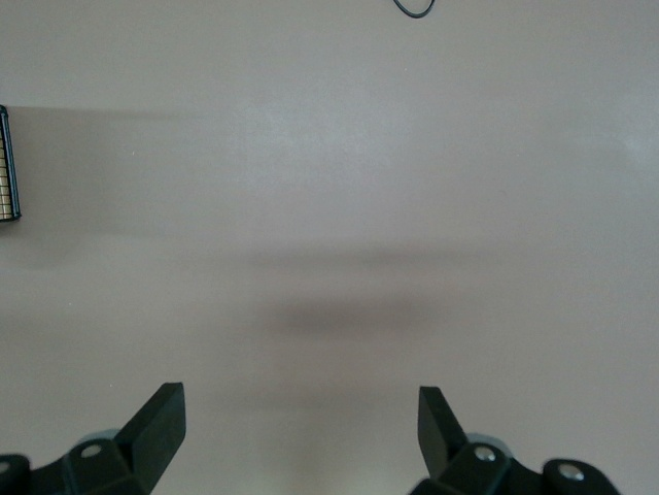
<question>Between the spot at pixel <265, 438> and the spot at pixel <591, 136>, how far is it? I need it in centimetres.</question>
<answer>66.6 centimetres</answer>
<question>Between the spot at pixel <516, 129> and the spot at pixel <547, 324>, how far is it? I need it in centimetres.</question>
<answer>29.6 centimetres</answer>
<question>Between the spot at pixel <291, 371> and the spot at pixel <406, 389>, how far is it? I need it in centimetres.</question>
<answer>18.0 centimetres</answer>
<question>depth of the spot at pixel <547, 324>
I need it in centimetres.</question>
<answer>60.6 centimetres</answer>
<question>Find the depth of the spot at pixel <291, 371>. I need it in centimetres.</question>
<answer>61.1 centimetres</answer>
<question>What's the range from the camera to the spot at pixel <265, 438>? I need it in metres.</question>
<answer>0.628 metres</answer>
